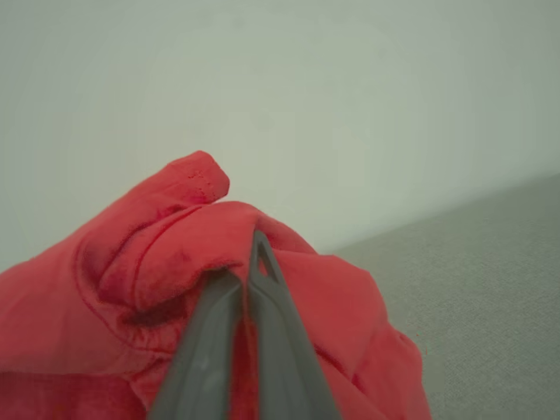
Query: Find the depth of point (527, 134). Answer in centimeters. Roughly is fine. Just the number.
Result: 56
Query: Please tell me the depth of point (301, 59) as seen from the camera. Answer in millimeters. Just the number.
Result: 360
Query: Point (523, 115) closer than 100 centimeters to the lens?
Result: Yep.
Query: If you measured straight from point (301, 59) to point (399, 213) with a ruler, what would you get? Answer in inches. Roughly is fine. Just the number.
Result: 12
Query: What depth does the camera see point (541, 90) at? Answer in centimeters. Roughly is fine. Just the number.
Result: 52
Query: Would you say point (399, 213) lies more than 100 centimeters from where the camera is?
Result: Nope.
